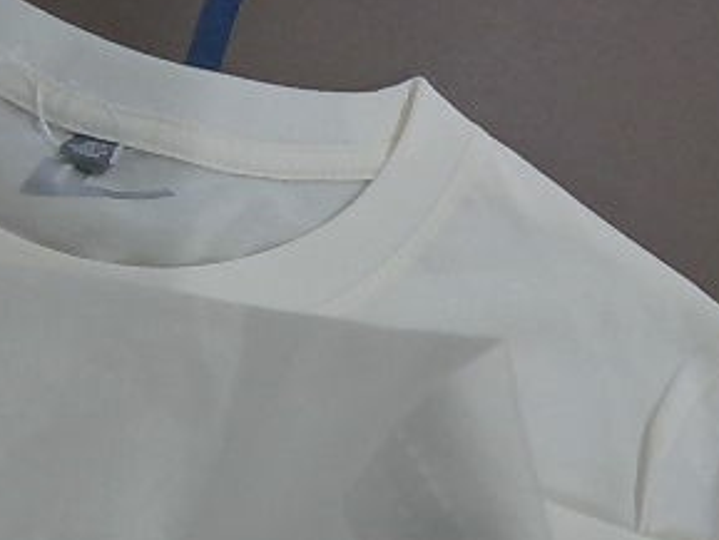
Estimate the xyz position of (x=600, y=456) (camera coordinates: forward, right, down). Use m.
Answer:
(0.355, 0.074, 0.057)

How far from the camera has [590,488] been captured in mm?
353

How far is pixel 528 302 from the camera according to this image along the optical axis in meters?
0.36

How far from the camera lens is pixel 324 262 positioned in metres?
0.34

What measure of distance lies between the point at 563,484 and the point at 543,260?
0.224 feet

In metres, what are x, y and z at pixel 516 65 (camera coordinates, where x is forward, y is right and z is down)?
(0.370, 0.051, -0.066)

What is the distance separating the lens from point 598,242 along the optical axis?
36.6cm

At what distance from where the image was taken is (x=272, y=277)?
1.109 feet

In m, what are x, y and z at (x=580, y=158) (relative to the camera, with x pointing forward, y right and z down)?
(0.371, 0.072, -0.036)

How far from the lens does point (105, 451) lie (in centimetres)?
29.5

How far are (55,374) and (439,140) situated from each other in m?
0.13

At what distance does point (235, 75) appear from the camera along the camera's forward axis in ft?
1.14

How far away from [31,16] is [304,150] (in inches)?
3.36

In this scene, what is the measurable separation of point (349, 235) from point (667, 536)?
135mm

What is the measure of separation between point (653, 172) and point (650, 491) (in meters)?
0.10

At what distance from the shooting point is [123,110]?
0.34 meters

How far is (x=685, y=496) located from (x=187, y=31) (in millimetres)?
208

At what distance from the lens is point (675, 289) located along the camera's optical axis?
14.58 inches
